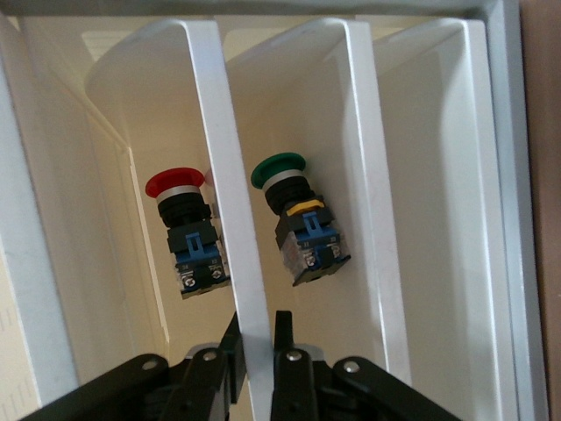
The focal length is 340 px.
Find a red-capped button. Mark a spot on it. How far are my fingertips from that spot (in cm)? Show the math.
Where the fingertips would meet: pixel (261, 342), depth ≈ 16.4 cm
Red-capped button: pixel (173, 177), depth ≈ 22.0 cm
Ahead = object depth - fingertip depth = 22.0 - 16.4 = 5.6 cm
Right of the fingertips ≈ -6.0 cm
Down from the fingertips ≈ -8.6 cm
Distance = sqrt(ahead^2 + right^2 + down^2) = sqrt(5.6^2 + (-6.0)^2 + (-8.6)^2) = 11.9 cm
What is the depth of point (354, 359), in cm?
11.4
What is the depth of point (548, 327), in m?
0.18
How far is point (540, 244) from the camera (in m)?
0.17
